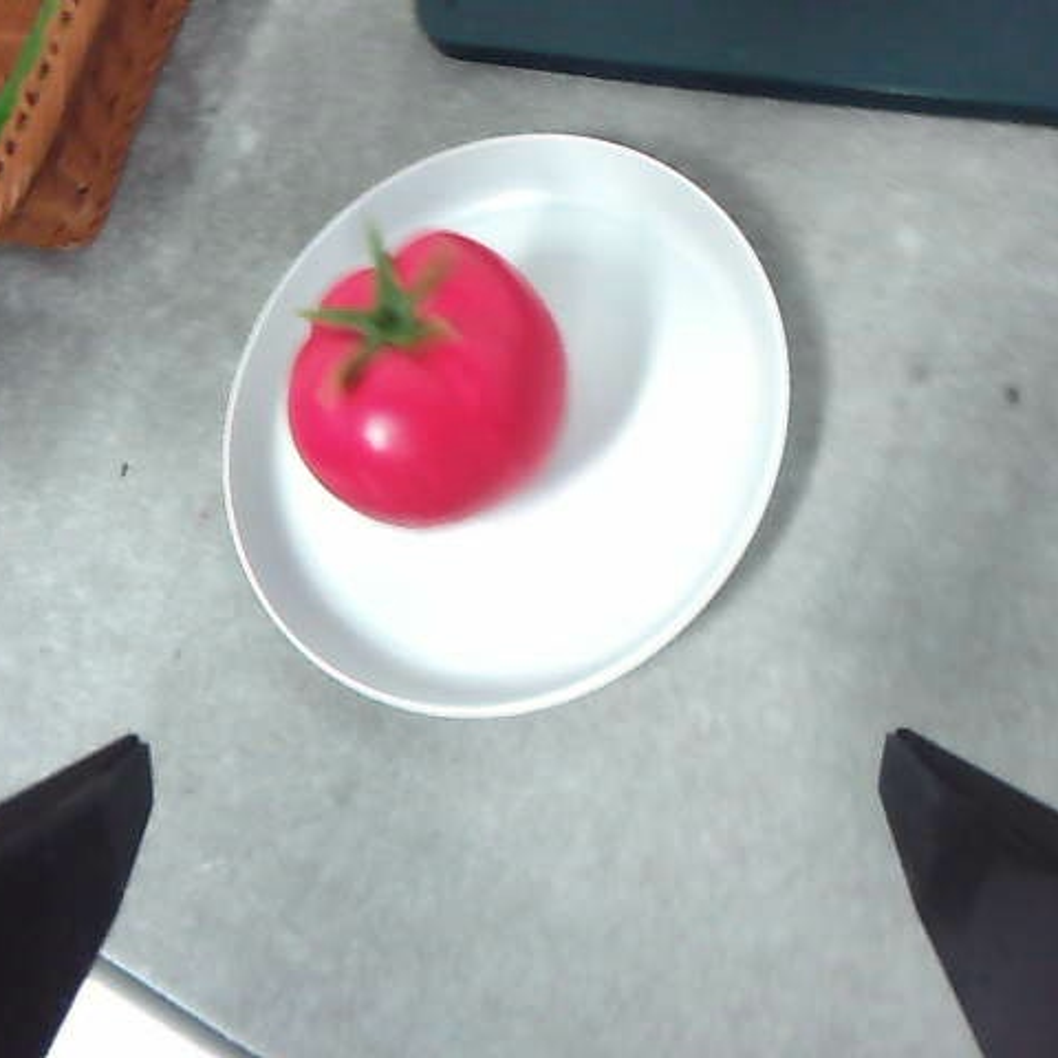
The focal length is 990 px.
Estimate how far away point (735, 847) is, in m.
0.269
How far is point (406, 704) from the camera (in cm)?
29.3
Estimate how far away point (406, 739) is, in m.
0.310
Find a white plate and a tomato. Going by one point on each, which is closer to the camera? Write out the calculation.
White plate: at (505, 611), depth ≈ 30.5 cm
Tomato: at (426, 391), depth ≈ 25.2 cm
Depths: 25.2 < 30.5
Closer to the camera: tomato
